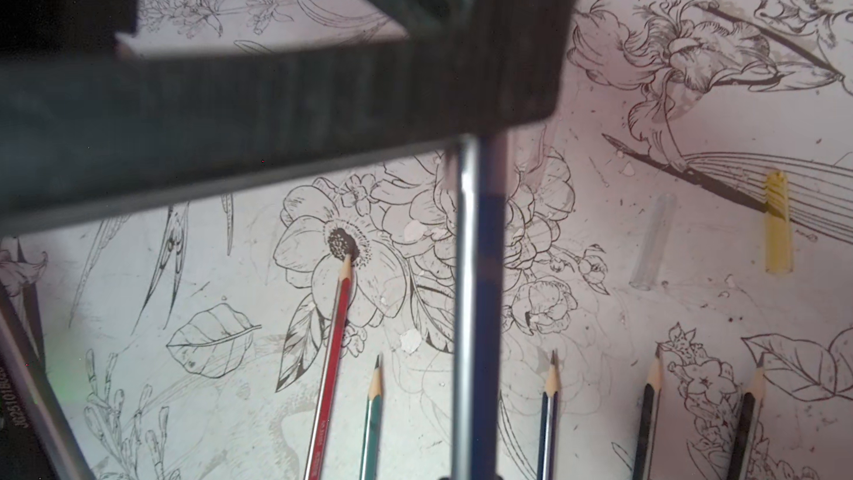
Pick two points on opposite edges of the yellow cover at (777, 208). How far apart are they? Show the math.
Actual size ~ 5.0 cm
Endpoints: (777, 169), (779, 273)
Size in the image = sqrt((779 - 777)**2 + (273 - 169)**2) = 104 px
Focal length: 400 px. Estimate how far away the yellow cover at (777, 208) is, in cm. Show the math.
Distance from the camera = focal length * actual size / size in the image = 400 * 5.0 / 104 = 19.2 cm
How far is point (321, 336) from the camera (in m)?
0.22
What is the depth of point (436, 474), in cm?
19.3
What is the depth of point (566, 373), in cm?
19.4
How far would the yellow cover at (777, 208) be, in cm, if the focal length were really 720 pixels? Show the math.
Distance from the camera = focal length * actual size / size in the image = 720 * 5.0 / 104 = 34.6 cm
